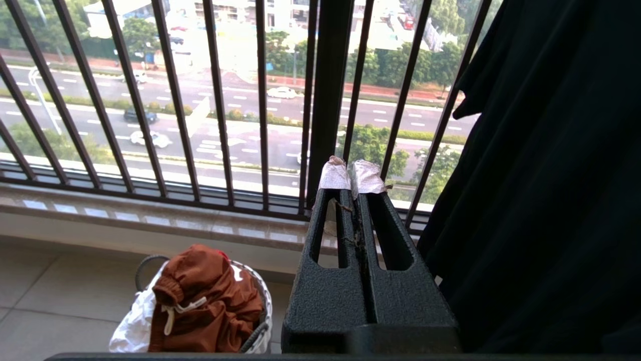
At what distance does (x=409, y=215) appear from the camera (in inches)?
50.10

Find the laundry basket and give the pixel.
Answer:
(264, 305)

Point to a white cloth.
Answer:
[131,326]
